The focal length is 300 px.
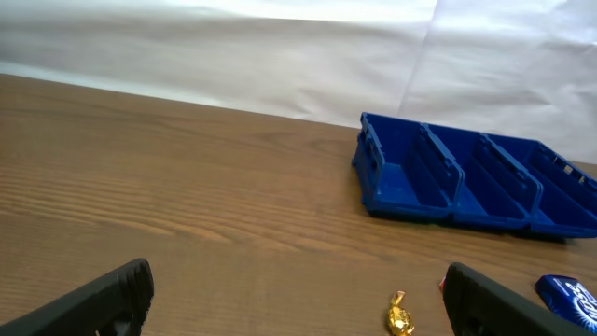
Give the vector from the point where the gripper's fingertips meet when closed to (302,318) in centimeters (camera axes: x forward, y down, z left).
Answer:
(16.3, 9.3, -0.9)

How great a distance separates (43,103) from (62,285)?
0.412 meters

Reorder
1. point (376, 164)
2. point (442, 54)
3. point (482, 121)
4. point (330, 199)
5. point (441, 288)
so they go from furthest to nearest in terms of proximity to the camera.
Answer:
1. point (482, 121)
2. point (442, 54)
3. point (330, 199)
4. point (376, 164)
5. point (441, 288)

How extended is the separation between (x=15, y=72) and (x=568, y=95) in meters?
1.072

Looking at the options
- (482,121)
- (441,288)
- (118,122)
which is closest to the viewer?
(441,288)

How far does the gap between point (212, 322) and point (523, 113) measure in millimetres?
662

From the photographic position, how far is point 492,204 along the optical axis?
42.4 centimetres

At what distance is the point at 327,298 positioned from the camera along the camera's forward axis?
0.280 metres

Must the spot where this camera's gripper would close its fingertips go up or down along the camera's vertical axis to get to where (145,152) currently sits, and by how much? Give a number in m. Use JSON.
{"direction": "up", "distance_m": 0.059}

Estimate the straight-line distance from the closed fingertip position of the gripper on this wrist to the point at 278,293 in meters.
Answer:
0.198

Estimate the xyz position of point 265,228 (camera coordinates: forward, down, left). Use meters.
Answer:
(0.346, 0.068, 0.030)

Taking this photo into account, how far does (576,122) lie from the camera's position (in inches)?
23.41

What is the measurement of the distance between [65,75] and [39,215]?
409 millimetres

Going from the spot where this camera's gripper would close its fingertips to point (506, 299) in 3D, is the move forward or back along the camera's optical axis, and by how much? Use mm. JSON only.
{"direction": "back", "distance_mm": 28}

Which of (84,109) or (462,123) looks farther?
(462,123)

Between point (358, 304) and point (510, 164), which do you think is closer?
point (358, 304)

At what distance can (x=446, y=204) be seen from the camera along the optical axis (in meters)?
0.361

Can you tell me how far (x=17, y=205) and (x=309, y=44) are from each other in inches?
18.45

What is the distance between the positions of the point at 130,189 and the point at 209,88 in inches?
11.56

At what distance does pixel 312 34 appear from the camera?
1.728 ft

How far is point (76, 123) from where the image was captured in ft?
1.565

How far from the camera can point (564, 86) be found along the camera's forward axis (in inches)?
21.92

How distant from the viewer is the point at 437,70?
0.545 metres

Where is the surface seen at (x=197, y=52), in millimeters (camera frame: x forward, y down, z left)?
(558, -215, 175)

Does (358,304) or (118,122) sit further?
(118,122)

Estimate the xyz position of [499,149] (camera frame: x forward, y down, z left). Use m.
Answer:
(0.427, -0.027, -0.296)

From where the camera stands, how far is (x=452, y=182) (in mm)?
363
